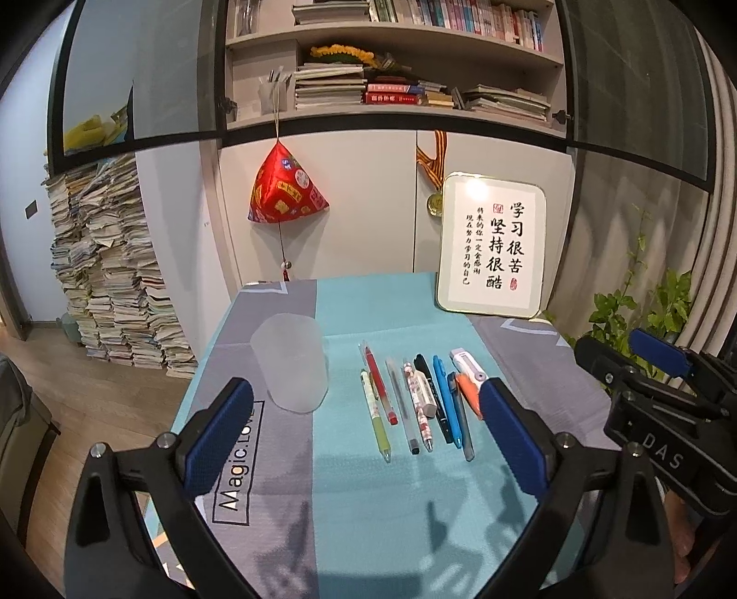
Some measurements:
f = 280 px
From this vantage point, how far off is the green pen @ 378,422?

11.4 inches

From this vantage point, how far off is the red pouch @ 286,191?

21.7 inches

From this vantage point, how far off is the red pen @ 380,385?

13.2 inches

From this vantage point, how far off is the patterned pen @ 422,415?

11.5 inches

